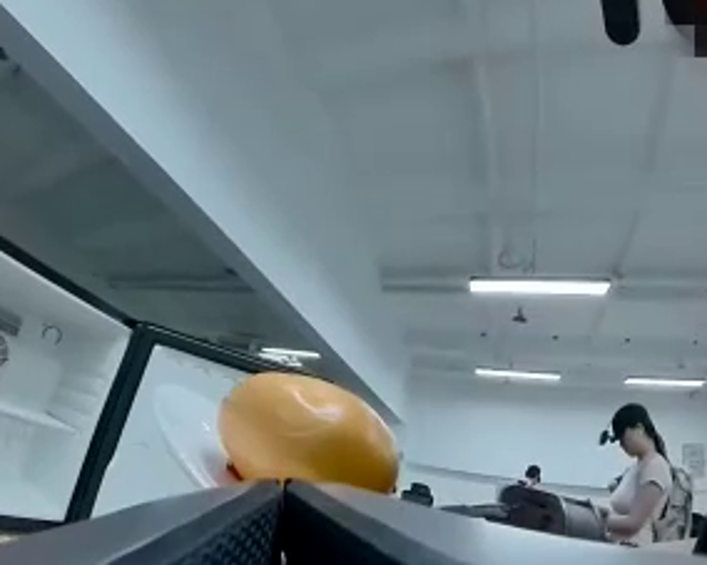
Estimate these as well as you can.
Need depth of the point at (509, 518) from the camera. It's 212 millimetres away.
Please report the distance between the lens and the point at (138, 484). I'd estimate 574 millimetres.
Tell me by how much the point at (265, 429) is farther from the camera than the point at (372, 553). Something like 89 millimetres.
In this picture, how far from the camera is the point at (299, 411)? Approximately 165 millimetres.
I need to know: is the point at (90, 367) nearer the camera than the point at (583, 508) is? No
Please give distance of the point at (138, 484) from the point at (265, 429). Just about 629 millimetres.
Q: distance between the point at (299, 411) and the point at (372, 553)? Straight line: 99 millimetres.
